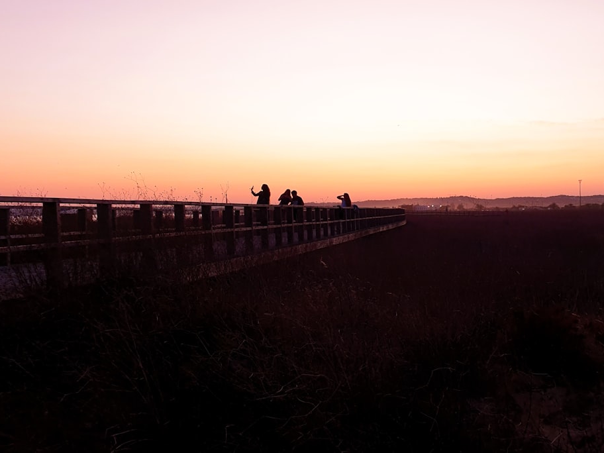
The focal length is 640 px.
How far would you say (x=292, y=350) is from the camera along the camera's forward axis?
610 centimetres

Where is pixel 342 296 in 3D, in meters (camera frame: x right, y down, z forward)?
(0.57, 0.97, 8.94)

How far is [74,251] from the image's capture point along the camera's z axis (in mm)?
7021

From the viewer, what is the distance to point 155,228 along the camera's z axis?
8.59m

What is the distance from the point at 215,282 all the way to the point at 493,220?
55.8 meters

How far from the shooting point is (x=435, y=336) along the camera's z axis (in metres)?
6.85

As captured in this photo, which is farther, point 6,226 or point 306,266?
point 306,266

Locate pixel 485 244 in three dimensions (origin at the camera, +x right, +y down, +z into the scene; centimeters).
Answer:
(844, 81, 2960)

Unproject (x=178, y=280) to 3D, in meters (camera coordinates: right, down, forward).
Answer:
(-1.39, 0.61, 7.16)

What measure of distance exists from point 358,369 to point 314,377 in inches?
17.3

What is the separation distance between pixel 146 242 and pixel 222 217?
5025mm

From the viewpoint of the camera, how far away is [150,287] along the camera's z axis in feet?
21.7

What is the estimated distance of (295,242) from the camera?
53.3 ft

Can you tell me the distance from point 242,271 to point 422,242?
2042 cm

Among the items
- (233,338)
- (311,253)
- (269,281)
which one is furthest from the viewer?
(311,253)

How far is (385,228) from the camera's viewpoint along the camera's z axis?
3642cm

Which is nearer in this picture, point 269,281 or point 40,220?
point 40,220

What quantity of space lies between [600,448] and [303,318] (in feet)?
10.4

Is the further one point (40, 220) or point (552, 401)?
point (40, 220)

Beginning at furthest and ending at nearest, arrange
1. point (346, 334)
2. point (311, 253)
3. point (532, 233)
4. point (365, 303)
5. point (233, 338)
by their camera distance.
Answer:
point (532, 233) > point (311, 253) > point (365, 303) > point (346, 334) > point (233, 338)

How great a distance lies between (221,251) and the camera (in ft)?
33.6

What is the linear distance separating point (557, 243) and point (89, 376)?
28482 mm

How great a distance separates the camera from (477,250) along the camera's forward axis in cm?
2520
